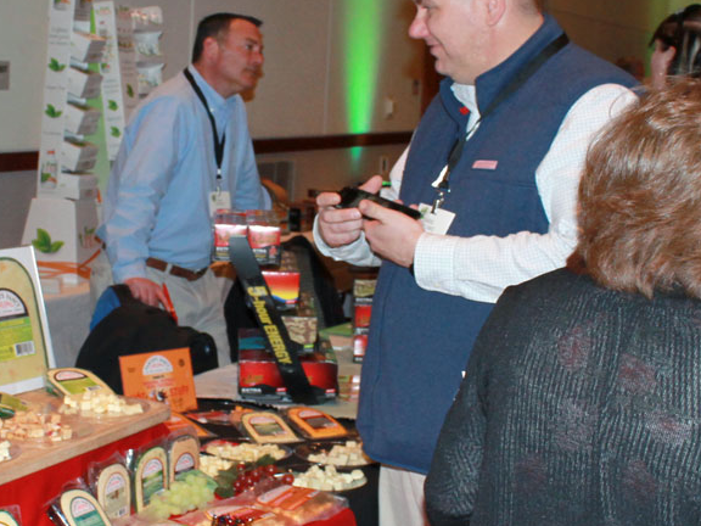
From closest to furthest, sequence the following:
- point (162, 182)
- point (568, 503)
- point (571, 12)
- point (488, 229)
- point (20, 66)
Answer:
point (568, 503) < point (488, 229) < point (162, 182) < point (20, 66) < point (571, 12)

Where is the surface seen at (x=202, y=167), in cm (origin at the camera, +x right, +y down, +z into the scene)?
(-58, -37, 397)

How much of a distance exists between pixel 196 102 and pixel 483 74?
213cm

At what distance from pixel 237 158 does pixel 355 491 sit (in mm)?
2250

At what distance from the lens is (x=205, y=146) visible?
13.1ft

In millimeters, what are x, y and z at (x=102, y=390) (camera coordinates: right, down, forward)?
(-502, 258, 2049)

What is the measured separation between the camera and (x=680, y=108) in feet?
4.02

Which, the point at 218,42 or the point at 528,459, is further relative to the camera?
the point at 218,42

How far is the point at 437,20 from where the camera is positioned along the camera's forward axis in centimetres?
211

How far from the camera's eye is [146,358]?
250 cm

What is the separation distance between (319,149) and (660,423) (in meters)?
6.32

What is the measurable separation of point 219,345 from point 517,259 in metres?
2.32

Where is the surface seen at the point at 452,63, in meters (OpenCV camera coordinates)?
(0.21, -0.41, 2.12)

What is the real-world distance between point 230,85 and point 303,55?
2957mm

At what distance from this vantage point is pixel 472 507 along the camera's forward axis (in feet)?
4.49

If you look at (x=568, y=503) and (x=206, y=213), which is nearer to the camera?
(x=568, y=503)

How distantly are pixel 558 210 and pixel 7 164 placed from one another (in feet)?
11.3

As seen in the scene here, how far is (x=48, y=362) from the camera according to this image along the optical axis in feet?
7.06

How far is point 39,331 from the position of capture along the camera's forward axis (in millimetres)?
2133

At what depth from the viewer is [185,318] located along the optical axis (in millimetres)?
3944

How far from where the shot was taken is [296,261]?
2885mm

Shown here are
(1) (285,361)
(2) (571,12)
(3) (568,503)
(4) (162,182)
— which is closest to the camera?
(3) (568,503)

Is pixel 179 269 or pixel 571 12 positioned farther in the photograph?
pixel 571 12
